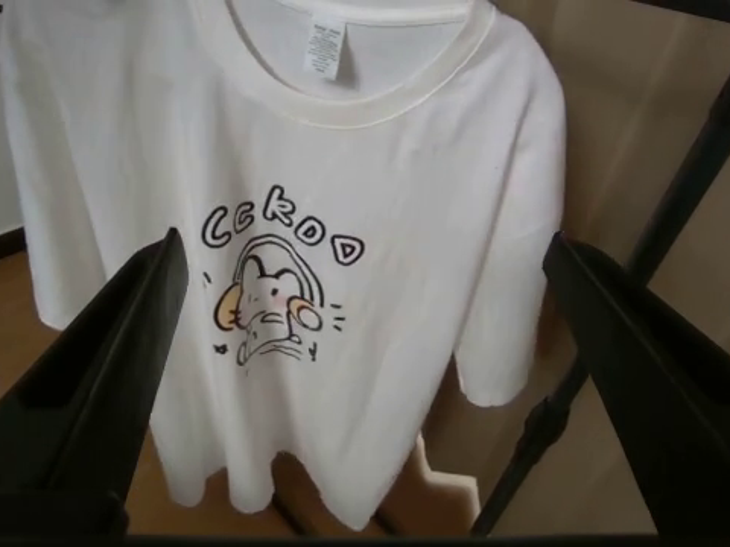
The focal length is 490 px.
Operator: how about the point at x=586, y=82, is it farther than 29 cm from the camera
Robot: yes
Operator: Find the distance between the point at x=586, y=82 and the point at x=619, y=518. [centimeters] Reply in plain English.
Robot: The 3D distance between the point at x=586, y=82 and the point at x=619, y=518 comes to 73.5 cm.
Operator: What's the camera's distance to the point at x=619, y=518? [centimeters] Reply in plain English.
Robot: The point at x=619, y=518 lies at roughly 87.1 cm from the camera.
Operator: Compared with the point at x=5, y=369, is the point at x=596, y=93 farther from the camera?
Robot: no
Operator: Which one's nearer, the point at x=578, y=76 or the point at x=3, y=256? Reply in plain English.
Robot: Of the point at x=578, y=76 and the point at x=3, y=256, nearest the camera position is the point at x=578, y=76.
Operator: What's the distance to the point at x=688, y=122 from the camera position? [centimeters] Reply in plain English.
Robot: The point at x=688, y=122 is at a depth of 52.7 cm.
